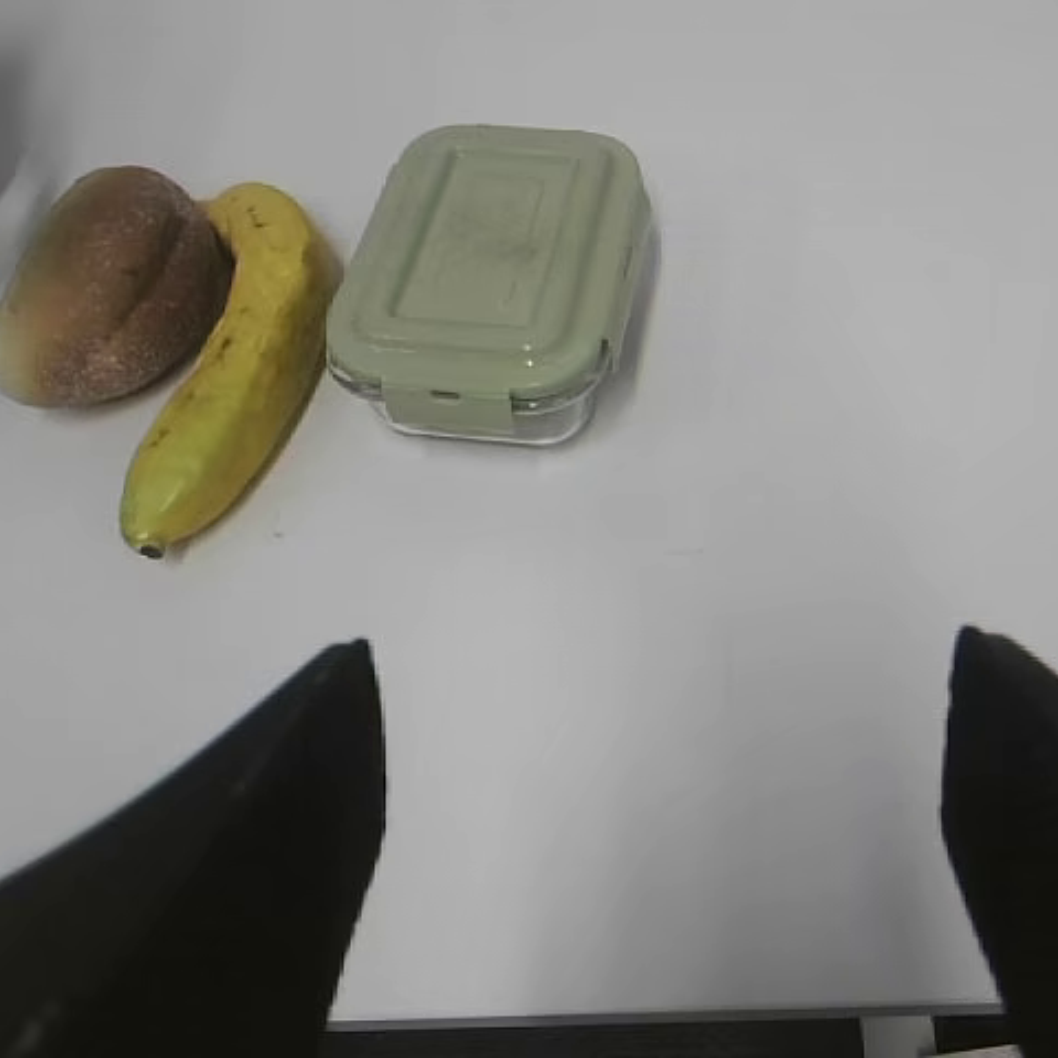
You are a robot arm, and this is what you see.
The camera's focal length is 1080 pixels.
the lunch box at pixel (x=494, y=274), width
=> 10.9 centimeters
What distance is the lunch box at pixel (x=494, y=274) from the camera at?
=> 40.2 centimeters
